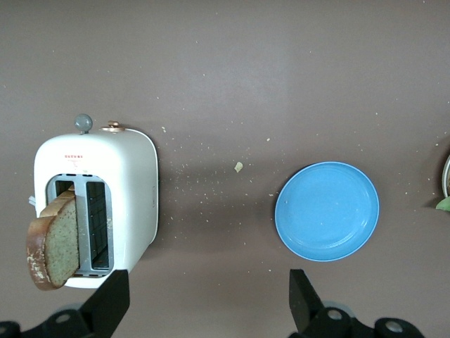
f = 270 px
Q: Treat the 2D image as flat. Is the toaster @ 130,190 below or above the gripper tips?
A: above
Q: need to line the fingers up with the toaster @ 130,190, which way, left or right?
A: left
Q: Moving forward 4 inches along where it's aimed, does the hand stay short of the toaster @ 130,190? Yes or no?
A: yes
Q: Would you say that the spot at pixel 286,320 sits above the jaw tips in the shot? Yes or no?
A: no
